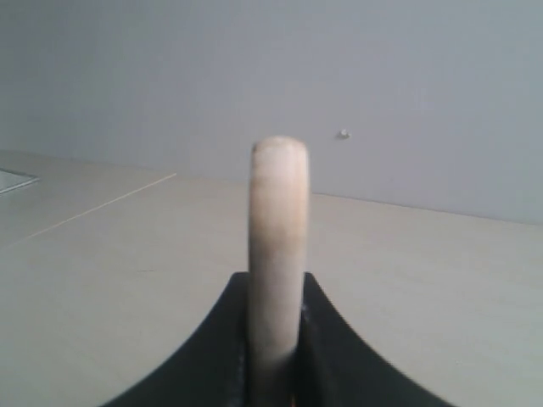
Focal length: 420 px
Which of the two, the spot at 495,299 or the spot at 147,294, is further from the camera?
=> spot at 147,294
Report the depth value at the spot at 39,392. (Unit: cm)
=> 44.5
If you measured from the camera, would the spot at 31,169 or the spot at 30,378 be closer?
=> spot at 30,378
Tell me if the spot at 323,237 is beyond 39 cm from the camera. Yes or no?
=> Yes
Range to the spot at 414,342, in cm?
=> 42.9
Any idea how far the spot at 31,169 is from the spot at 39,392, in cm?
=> 115.7
